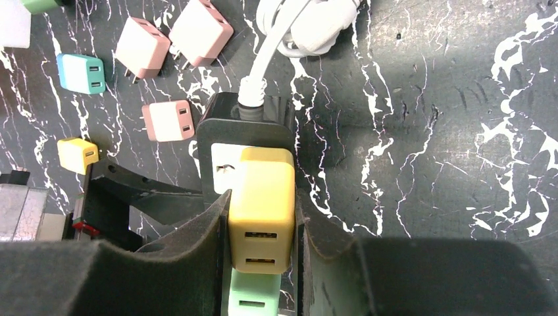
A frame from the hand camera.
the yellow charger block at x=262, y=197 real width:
25 millimeters
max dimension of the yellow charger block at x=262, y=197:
56 millimeters
